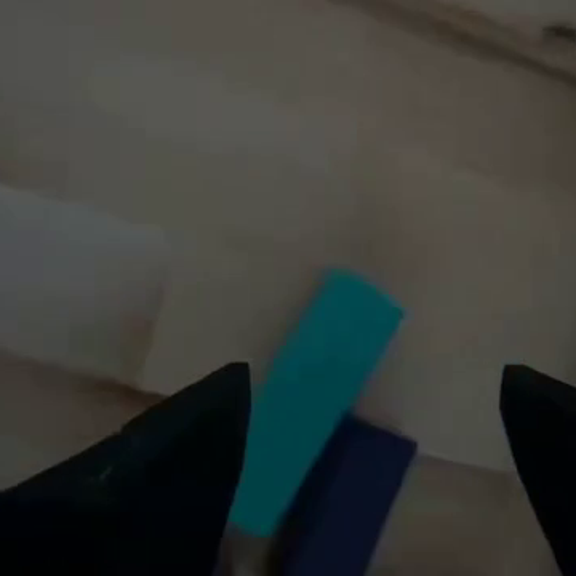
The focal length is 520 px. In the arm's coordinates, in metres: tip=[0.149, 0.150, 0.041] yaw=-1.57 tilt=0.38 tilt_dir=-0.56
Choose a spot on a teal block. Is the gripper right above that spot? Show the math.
Teal block: pixel (317, 392)
Going straight down, the gripper lands at: (339, 350)
Error right in the image ~ -0.006 m
Error up in the image ~ -0.012 m
Image right, in the arm's axes = (cos(yaw), sin(yaw)) = (cos(-1.57), sin(-1.57)) = (0.001, -1.000)
Image up, in the arm's axes = (-sin(yaw), cos(yaw)) = (1.000, 0.001)
Move = error right * image right + error up * image up = -0.006 * (0.001, -1.000) + (-0.012) * (1.000, 0.001) = (-0.012, 0.006) m
New position = tip + move = (0.149, 0.150) + (-0.012, 0.006) = (0.137, 0.156) m
Length of the move = sqrt((-0.012)**2 + 0.006**2) = 0.013 m
Lined up (within 0.02 m)? 0.013 < 0.02, so yes
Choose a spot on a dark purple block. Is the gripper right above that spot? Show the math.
Dark purple block: pixel (349, 496)
Going straight down, the gripper lands at: (339, 350)
Error right in the image ~ 0.004 m
Error up in the image ~ -0.043 m
Image right, in the arm's axes = (cos(yaw), sin(yaw)) = (cos(-1.57), sin(-1.57)) = (0.001, -1.000)
Image up, in the arm's axes = (-sin(yaw), cos(yaw)) = (1.000, 0.001)
Move = error right * image right + error up * image up = 0.004 * (0.001, -1.000) + (-0.043) * (1.000, 0.001) = (-0.043, -0.004) m
New position = tip + move = (0.149, 0.150) + (-0.043, -0.004) = (0.106, 0.146) m
Length of the move = sqrt((-0.043)**2 + (-0.004)**2) = 0.043 m
Lined up (within 0.02 m)? 0.043 >= 0.02, so no
